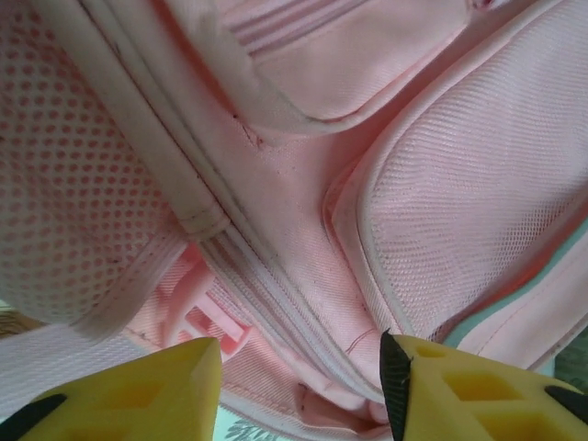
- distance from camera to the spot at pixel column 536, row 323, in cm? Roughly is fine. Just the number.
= 18
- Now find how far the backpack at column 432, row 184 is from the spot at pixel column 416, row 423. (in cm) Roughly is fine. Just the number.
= 9
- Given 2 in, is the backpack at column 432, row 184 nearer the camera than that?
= no
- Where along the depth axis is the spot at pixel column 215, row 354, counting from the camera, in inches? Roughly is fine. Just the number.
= 3
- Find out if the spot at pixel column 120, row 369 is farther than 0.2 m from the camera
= no
